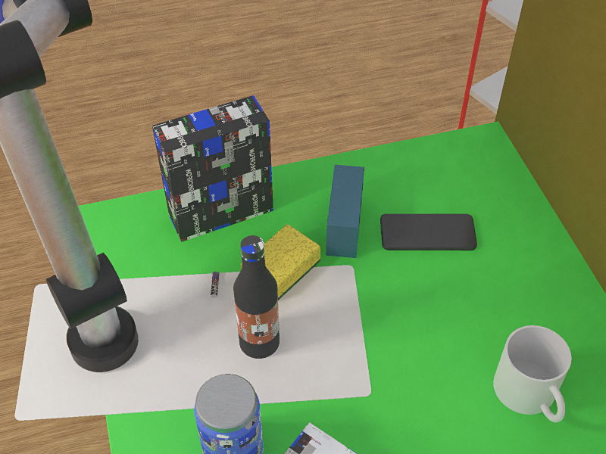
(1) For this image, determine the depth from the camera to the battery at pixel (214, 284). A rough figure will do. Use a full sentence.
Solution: From the lens, the battery at pixel (214, 284) is about 131 cm away.
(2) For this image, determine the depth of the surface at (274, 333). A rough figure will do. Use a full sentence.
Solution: From the lens, the surface at (274, 333) is about 121 cm away.
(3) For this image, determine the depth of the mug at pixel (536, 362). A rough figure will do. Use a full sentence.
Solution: From the lens, the mug at pixel (536, 362) is about 122 cm away.
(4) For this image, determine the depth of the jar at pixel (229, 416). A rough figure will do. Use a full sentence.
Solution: From the lens, the jar at pixel (229, 416) is about 102 cm away.
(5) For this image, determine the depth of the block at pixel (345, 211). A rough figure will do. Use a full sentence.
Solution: From the lens, the block at pixel (345, 211) is about 132 cm away.
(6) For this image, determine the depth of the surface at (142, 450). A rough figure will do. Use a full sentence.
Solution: From the lens, the surface at (142, 450) is about 115 cm away.
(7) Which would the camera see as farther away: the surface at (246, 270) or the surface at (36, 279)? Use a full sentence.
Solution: Between the surface at (246, 270) and the surface at (36, 279), the object deeper in the scene is the surface at (36, 279).
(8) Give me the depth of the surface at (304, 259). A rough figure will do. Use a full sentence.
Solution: The surface at (304, 259) has a depth from the camera of 130 cm.
